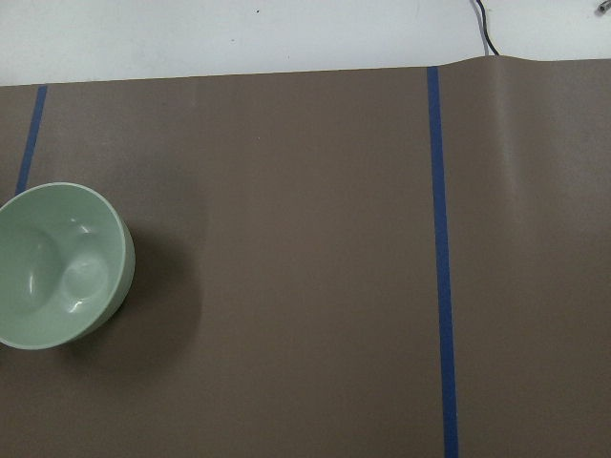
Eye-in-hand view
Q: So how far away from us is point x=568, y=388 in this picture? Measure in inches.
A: Approximately 13.0 in.
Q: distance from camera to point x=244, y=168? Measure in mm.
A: Approximately 412 mm.
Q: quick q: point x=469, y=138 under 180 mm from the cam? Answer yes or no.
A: No.
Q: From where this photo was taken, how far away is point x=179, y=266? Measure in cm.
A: Approximately 39.3 cm.
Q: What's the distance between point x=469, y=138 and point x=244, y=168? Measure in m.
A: Approximately 0.203 m.
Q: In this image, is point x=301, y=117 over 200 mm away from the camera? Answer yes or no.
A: Yes.
